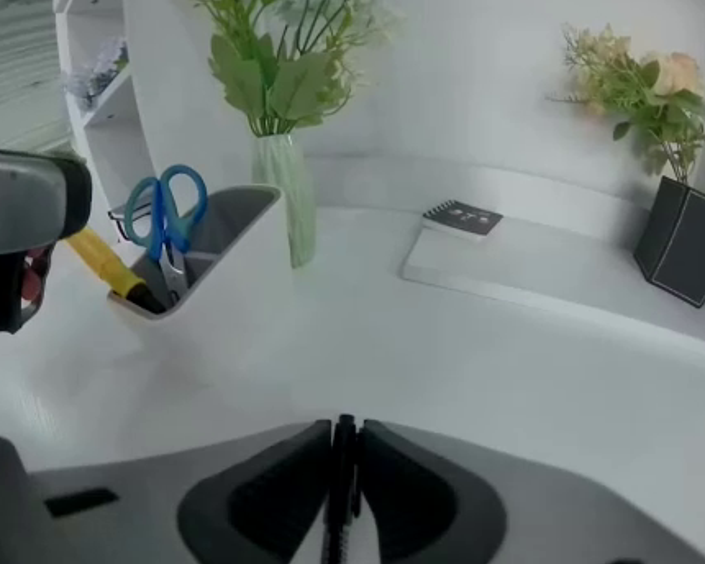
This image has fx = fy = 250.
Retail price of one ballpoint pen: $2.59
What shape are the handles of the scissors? The handles of the scissors are rounded loops.
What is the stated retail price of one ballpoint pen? $2.59
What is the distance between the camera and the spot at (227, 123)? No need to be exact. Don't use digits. Three hundred nineteen millimetres
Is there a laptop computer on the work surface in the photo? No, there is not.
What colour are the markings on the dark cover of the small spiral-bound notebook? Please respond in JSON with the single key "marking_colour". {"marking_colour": "white"}
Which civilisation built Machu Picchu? The Inca civilisation
